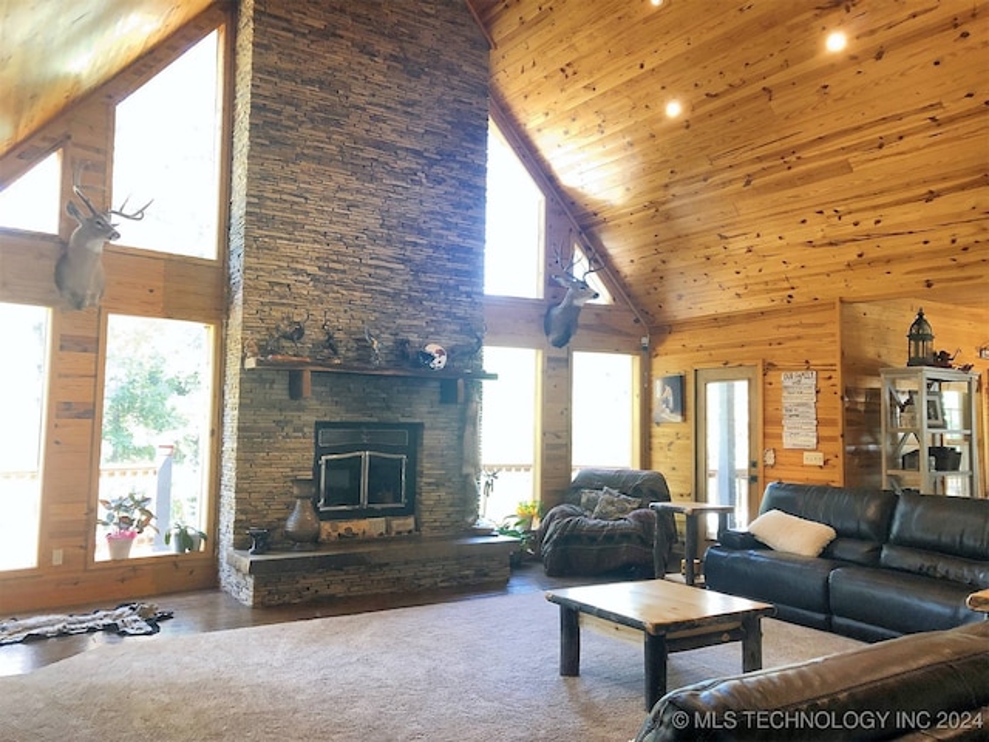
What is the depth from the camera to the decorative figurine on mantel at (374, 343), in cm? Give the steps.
Edges: (365, 326), (377, 365)
True size across the line of sight ≈ 33.6 cm
Size in the image = √((377 − 365)² + (365 − 326)²) = 41 px
Focal length ≈ 780 px
Depth = focal length × true size / size in the image = 780 × 33.6 / 41 = 639.2 cm
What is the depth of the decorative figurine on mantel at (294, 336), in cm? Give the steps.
Edges: (301, 311), (295, 355)
True size across the line of sight ≈ 35.0 cm
Size in the image = √((301 − 295)² + (355 − 311)²) = 44 px
Depth = focal length × true size / size in the image = 780 × 35.0 / 44 = 620.5 cm
